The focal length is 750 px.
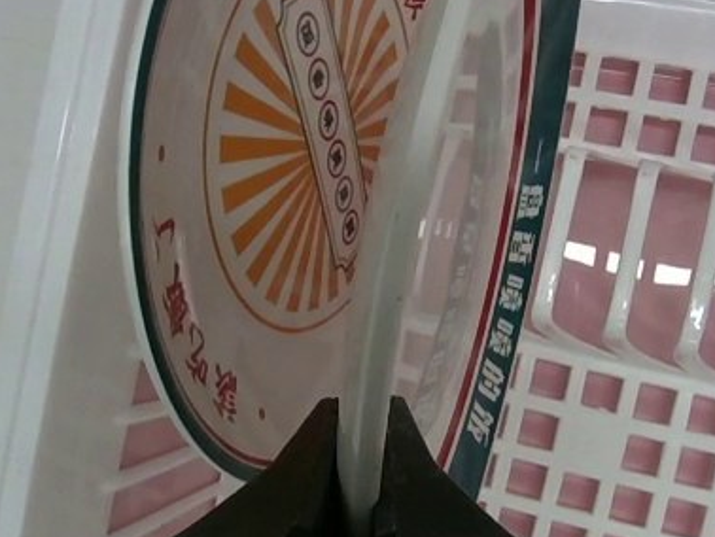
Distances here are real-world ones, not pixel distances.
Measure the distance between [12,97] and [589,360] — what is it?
28.6 cm

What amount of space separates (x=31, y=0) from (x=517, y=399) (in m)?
0.29

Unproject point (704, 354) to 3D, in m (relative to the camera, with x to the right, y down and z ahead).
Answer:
(0.129, 0.032, 0.269)

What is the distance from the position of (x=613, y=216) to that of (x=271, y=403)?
15.3 centimetres

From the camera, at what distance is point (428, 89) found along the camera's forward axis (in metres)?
0.10

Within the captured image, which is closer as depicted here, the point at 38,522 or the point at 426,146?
the point at 426,146

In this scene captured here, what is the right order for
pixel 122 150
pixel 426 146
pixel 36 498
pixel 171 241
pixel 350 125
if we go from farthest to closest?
pixel 350 125
pixel 36 498
pixel 171 241
pixel 122 150
pixel 426 146

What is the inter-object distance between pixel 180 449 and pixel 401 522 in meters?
0.18

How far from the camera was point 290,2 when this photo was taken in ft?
0.63

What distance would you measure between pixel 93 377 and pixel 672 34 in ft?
0.77

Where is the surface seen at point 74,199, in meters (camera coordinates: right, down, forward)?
(-0.068, -0.016, 0.183)

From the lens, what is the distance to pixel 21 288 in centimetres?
18.5

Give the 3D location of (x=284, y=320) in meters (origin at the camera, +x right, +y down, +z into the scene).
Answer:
(-0.021, 0.015, 0.214)

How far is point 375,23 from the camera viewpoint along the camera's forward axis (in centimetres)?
22.8

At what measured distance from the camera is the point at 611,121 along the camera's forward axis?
0.933ft

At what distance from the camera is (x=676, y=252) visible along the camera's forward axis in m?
0.28

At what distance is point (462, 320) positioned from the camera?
19.5 centimetres

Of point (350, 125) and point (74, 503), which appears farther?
point (350, 125)

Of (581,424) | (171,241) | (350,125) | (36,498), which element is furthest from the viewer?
(581,424)

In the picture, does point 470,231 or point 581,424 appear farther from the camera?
point 581,424

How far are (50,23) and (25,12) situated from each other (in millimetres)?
14

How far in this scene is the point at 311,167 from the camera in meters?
0.21

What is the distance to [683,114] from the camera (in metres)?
0.28
